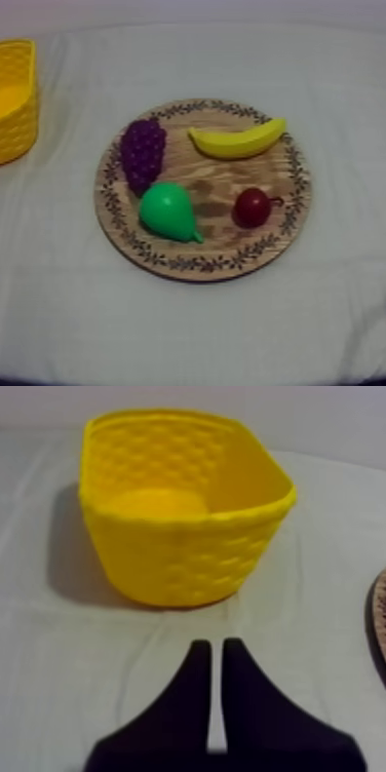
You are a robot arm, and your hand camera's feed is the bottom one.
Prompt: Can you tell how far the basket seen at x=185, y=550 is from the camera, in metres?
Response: ~0.315 m.

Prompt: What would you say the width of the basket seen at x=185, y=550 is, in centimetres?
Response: ~17.7 cm.

